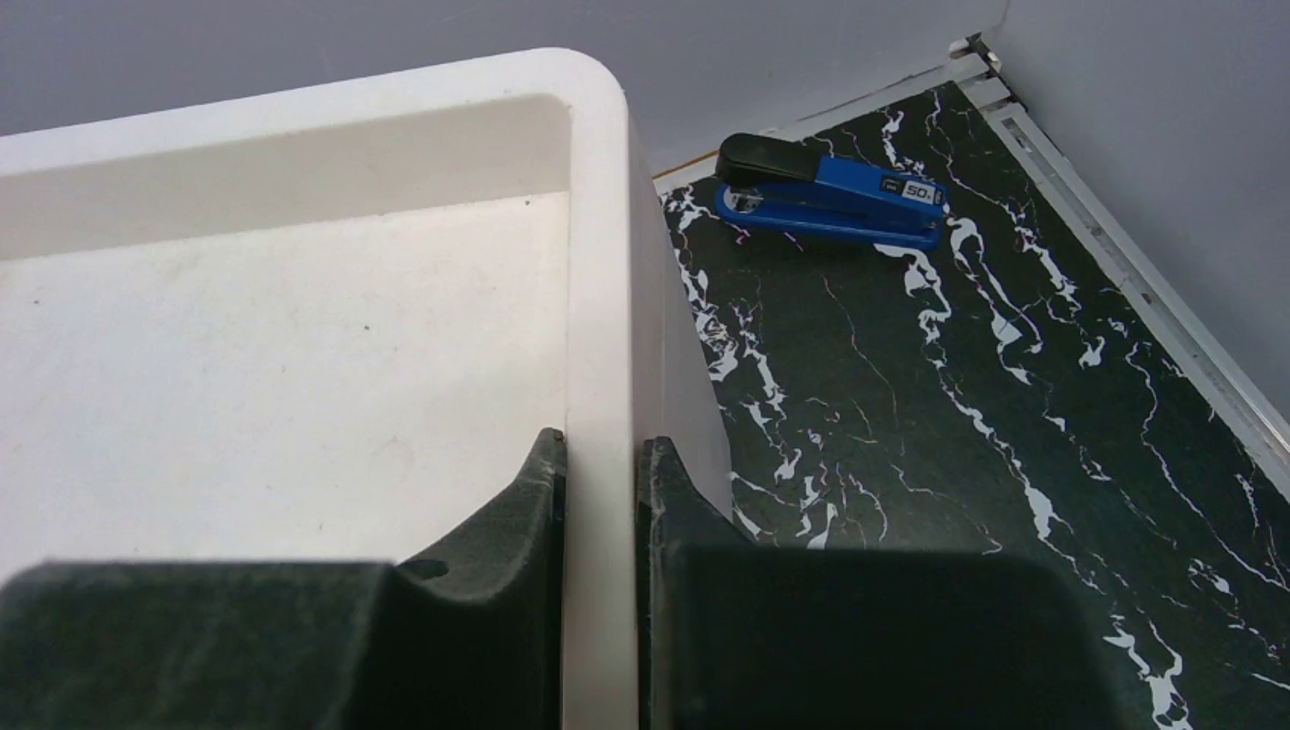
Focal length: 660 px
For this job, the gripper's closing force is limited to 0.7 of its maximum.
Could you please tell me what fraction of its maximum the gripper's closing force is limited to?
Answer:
The closing force is limited to 0.7 of its maximum.
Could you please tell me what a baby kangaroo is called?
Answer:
A joey
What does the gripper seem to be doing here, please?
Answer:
Gripping a white container's edge
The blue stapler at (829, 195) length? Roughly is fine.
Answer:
close to 0.15 m
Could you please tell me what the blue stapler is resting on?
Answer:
A dark marble-patterned surface
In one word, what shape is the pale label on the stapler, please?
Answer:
Rectangular
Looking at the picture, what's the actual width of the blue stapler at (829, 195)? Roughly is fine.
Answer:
That'd be about 0.05 m.
